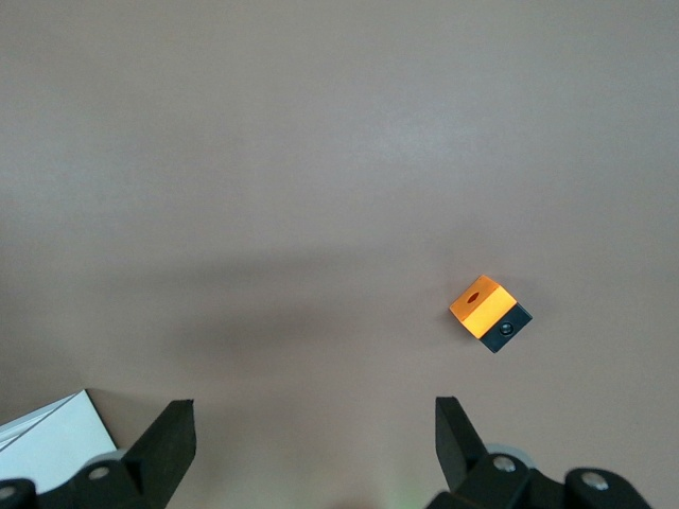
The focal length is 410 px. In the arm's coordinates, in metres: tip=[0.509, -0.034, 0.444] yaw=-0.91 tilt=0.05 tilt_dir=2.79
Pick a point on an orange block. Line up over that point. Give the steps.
Orange block: at (484, 302)
Where the gripper would land: (345, 252)
Error right in the picture: about 0.185 m
Error up in the picture: about -0.058 m
Picture right, in the arm's axes = (cos(yaw), sin(yaw)) = (cos(-0.91), sin(-0.91)) = (0.614, -0.790)
Picture up, in the arm's axes = (-sin(yaw), cos(yaw)) = (0.790, 0.614)
Move = error right * picture right + error up * picture up = 0.185 * (0.614, -0.790) + (-0.058) * (0.790, 0.614) = (0.068, -0.182) m
Goal = tip + move = (0.509, -0.034) + (0.068, -0.182) = (0.577, -0.216) m
Length of the move = sqrt(0.068^2 + (-0.182)^2) = 0.194 m
Already lined up (within 0.02 m)? 0.194 >= 0.02, so no
